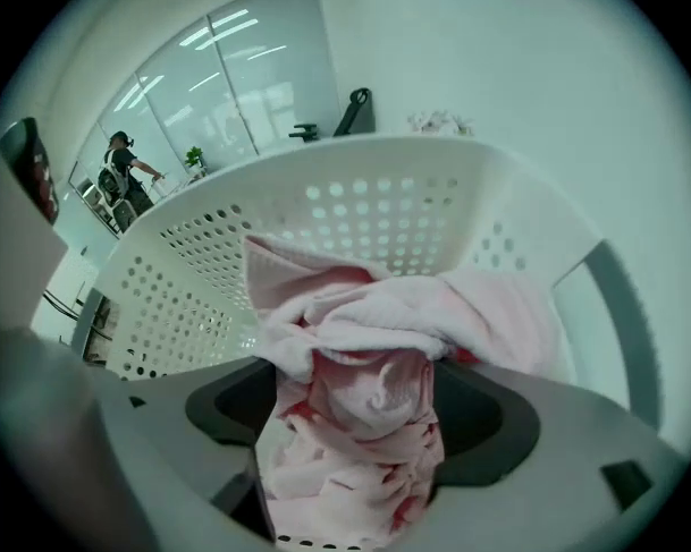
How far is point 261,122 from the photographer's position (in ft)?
4.817

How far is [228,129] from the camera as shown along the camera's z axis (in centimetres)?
143.5

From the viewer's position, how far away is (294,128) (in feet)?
5.222

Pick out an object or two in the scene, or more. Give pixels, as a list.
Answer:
- crumpled pink garment [371, 366]
- basket wall [360, 209]

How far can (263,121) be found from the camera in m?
1.462
